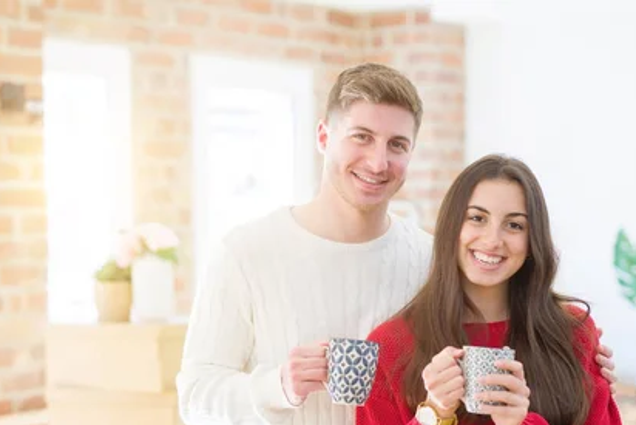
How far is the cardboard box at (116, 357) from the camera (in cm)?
278.3
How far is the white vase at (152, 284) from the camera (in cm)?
286.3
